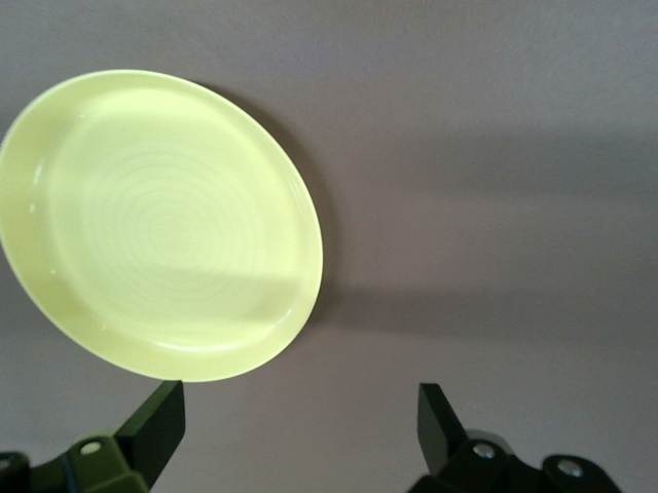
(1) For alignment with the yellow plate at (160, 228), how should the TCP move sideways and vertically in the tool frame, in m? Round it. Leave out the unit. Positive means left and down.
Solution: 0.09, -0.06
(2) So how far away from us is the yellow plate in this picture, in m? Round it. Leave out the unit.
Solution: 0.23
